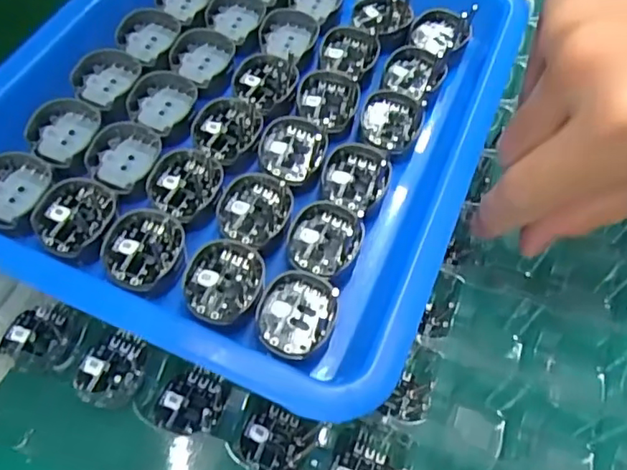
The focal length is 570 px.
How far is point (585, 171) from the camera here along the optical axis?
164 mm

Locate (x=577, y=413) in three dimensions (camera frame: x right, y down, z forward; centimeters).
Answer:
(9.6, 6.5, 20.8)

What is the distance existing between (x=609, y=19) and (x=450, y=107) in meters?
0.08

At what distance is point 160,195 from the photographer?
0.676 feet

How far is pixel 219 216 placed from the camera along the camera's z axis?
20.3 cm

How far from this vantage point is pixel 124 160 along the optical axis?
215 millimetres

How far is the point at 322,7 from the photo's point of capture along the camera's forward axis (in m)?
0.27

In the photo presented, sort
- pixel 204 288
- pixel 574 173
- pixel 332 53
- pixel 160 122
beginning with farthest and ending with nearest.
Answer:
pixel 332 53 > pixel 160 122 > pixel 204 288 > pixel 574 173

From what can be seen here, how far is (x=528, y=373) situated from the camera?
215 mm

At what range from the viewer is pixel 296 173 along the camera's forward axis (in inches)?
8.48

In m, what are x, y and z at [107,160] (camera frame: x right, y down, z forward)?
(-0.077, -0.028, 0.214)

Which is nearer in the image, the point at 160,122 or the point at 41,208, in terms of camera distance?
the point at 41,208

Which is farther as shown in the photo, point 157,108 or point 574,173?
point 157,108

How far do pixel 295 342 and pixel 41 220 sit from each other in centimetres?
9.7

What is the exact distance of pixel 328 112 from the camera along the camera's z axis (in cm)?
23.3

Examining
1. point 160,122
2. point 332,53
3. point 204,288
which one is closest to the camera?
point 204,288

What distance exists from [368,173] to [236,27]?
0.10m

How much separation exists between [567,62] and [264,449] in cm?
15.1

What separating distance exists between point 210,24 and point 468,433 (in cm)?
20.1

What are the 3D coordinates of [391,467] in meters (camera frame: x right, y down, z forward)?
(0.027, 0.080, 0.196)

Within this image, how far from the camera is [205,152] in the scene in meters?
0.22

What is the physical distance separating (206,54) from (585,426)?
0.21 metres
